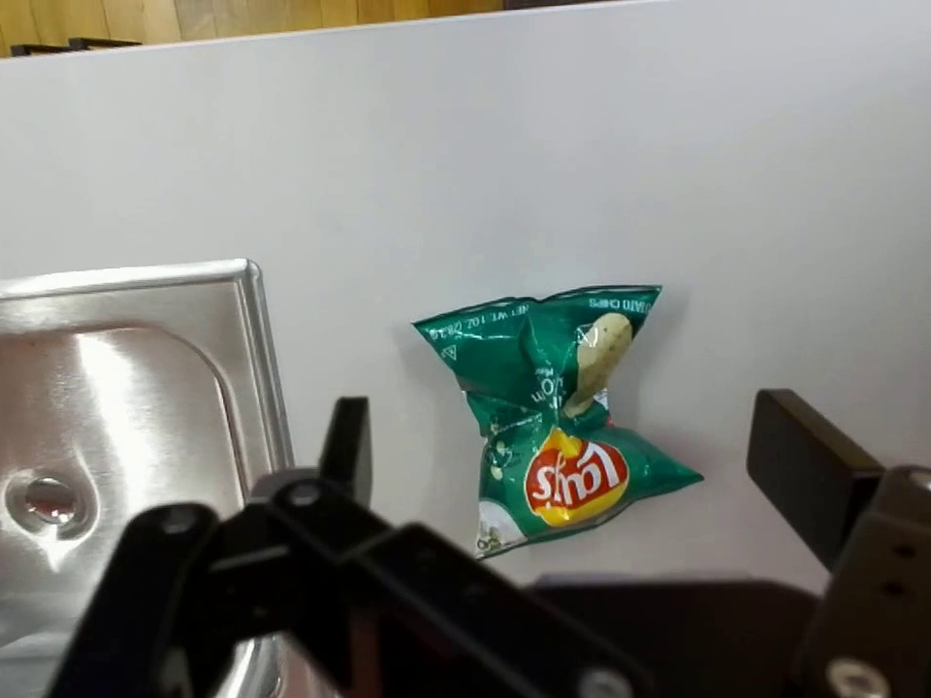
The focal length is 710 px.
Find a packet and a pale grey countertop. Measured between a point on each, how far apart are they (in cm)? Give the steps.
Packet: at (547, 418), depth ≈ 36.2 cm
Pale grey countertop: at (343, 174), depth ≈ 37.3 cm
Offset across the image ≈ 16.4 cm
Depth offset = 37.3 − 36.2 = 1.1 cm
Total distance = √(offset across the image² + depth offset²) = √(16.4² + 1.1²) = 16.4 cm
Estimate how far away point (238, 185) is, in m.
0.377
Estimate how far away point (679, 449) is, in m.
0.425
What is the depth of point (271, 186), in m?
0.376
